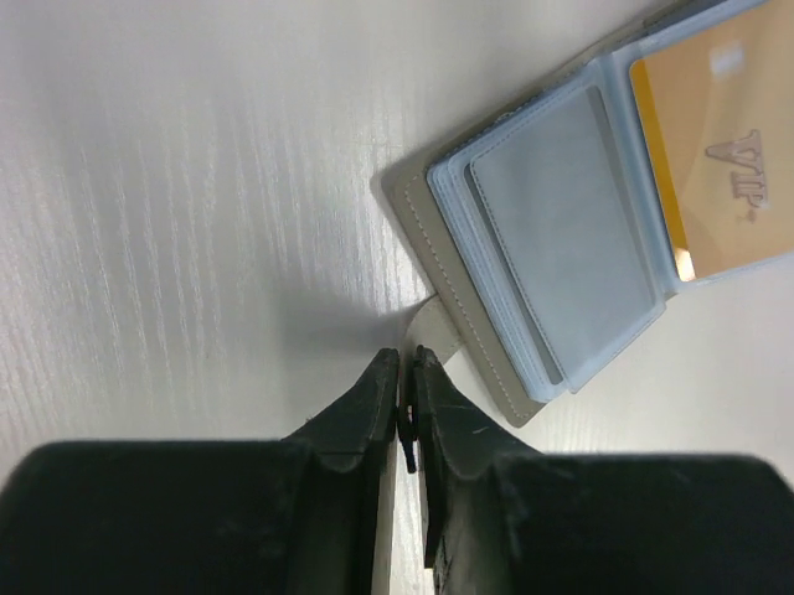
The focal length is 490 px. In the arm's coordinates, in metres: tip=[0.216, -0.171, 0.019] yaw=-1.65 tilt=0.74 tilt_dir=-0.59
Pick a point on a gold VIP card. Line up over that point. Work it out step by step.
Gold VIP card: at (712, 93)
Spot straight below the gripper: (399, 355)
Error right in the picture ≈ 0.103 m
Error up in the picture ≈ 0.080 m
Picture right, in the arm's axes = (cos(yaw), sin(yaw)) = (cos(-1.65), sin(-1.65)) = (-0.079, -0.997)
Picture up, in the arm's axes = (-sin(yaw), cos(yaw)) = (0.997, -0.079)
Move = error right × picture right + error up × picture up = 0.103 × (-0.079, -0.997) + 0.080 × (0.997, -0.079) = (0.072, -0.109) m
Goal = tip + move = (0.216, -0.171) + (0.072, -0.109) = (0.288, -0.280) m
Length of the move = √(0.072² + (-0.109)²) = 0.131 m
Lined up already (within 0.02 m)? 0.131 ≥ 0.02, so no
